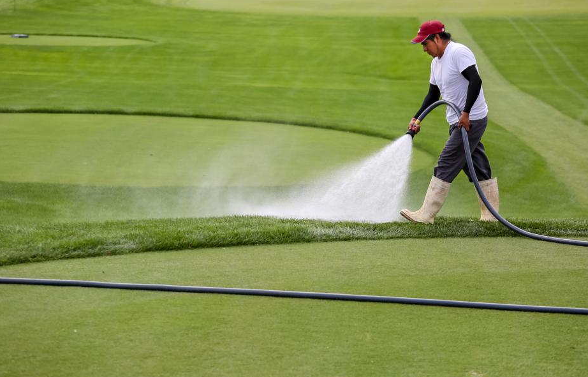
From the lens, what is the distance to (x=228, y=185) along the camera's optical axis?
1580 centimetres

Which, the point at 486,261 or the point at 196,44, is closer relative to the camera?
the point at 486,261

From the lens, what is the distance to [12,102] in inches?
986

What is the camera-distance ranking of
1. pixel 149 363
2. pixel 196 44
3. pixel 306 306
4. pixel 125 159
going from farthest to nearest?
pixel 196 44
pixel 125 159
pixel 306 306
pixel 149 363

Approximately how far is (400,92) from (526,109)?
4077 mm

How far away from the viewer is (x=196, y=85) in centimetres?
3141

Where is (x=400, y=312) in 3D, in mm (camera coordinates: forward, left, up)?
(8296, -577, -676)

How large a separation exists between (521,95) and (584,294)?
72.8 ft

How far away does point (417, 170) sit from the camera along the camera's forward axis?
17.7 metres

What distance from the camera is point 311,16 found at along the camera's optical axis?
188 ft

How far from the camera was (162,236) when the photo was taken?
11039mm

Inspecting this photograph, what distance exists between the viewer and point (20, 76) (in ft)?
106

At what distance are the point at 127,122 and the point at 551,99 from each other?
1124cm

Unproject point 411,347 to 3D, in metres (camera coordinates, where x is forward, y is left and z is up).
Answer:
(7.30, -0.56, -0.76)

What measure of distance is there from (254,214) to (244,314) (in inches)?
230

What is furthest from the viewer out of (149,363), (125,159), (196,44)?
(196,44)

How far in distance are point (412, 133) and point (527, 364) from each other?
6.17 meters

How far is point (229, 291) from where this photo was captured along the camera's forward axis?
8.68m

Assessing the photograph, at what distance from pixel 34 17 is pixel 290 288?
46790mm

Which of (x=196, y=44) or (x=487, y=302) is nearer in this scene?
(x=487, y=302)

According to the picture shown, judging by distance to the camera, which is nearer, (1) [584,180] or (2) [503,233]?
(2) [503,233]

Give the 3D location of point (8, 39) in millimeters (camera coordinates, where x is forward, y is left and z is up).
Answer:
(42755, 7988, 4159)

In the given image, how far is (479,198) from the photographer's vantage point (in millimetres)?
13398
